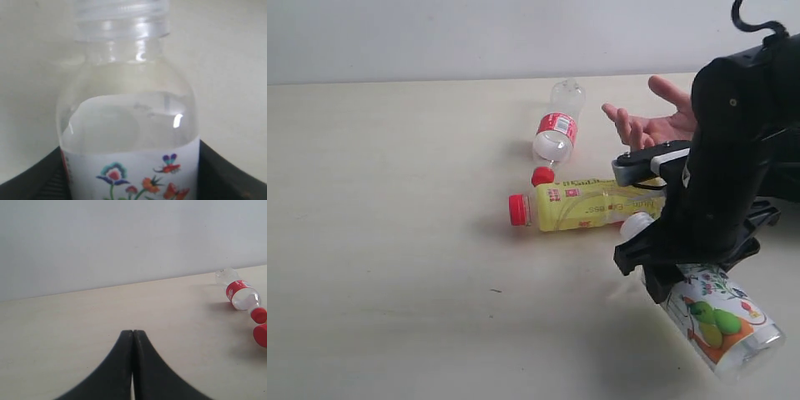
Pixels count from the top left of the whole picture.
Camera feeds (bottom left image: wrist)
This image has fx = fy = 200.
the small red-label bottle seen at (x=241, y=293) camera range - 48.3 centimetres
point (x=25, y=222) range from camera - 57.0 centimetres
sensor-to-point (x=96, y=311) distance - 56.0 centimetres
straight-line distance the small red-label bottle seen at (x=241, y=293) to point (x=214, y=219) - 29.4 centimetres
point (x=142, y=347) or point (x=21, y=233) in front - point (x=142, y=347)
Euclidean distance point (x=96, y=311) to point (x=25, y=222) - 31.5 centimetres
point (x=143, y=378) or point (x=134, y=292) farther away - point (x=134, y=292)
